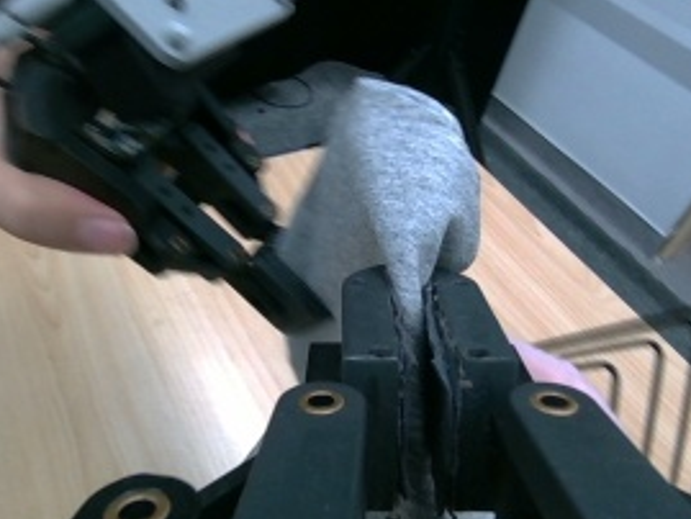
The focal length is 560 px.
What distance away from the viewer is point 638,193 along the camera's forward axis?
148.1 cm

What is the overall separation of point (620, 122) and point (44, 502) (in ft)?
5.020

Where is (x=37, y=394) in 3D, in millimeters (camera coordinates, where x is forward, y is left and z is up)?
(395, 217, -95)

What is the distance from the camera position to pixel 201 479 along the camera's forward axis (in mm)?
369

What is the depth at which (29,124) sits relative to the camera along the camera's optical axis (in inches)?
6.63

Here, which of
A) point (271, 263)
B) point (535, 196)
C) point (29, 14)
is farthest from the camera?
point (535, 196)

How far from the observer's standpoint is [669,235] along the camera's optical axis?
56.52 inches

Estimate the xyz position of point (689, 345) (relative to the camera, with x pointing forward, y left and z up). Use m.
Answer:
(1.279, -0.808, -0.202)

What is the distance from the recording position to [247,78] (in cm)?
167.7

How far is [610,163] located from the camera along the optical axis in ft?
4.999

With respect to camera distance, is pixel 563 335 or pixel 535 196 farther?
pixel 535 196

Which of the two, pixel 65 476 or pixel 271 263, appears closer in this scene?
pixel 271 263

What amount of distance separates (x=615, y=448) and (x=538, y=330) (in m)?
0.457

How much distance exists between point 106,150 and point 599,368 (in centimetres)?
43.4

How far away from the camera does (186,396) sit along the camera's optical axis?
40.8 cm

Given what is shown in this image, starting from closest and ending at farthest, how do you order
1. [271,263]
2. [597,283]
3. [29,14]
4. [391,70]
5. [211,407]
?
[29,14] < [271,263] < [211,407] < [597,283] < [391,70]

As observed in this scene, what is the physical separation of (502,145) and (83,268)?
4.989ft

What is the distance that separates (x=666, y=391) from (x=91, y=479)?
451 millimetres

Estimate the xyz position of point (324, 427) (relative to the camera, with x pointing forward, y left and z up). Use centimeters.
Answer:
(6.4, 0.2, -2.0)

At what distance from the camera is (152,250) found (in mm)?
195

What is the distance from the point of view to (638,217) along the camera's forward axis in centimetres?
149.0

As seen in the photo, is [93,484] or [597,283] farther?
[597,283]

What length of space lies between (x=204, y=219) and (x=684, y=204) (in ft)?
4.866
